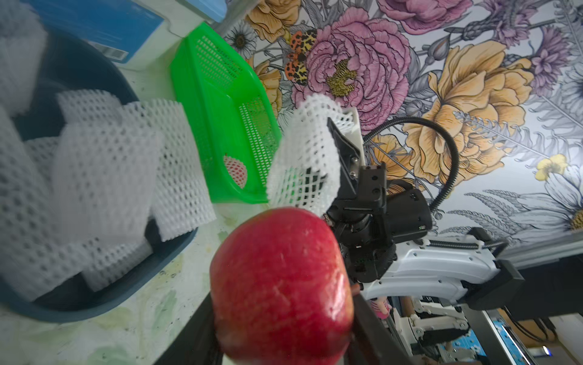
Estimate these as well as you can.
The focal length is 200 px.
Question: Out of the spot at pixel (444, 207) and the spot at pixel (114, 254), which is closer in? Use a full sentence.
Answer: In the depth comparison of the spot at pixel (444, 207) and the spot at pixel (114, 254), the closer one is the spot at pixel (114, 254).

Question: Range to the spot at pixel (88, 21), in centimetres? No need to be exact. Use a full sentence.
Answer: The estimated depth of the spot at pixel (88, 21) from the camera is 23 centimeters.

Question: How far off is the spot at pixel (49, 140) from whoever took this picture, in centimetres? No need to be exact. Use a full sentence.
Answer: The camera depth at the spot at pixel (49, 140) is 18 centimeters.

